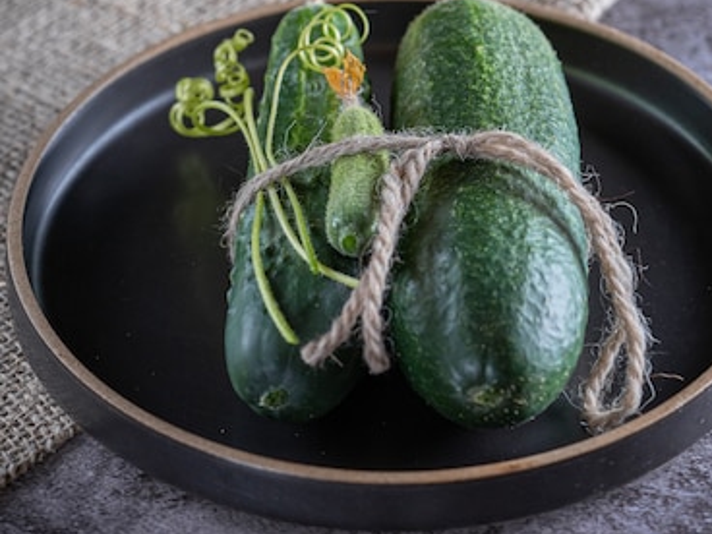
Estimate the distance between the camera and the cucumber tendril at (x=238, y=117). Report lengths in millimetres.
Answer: 528
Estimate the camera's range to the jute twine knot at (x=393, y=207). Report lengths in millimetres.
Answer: 470
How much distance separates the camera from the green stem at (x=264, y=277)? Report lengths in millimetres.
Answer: 477
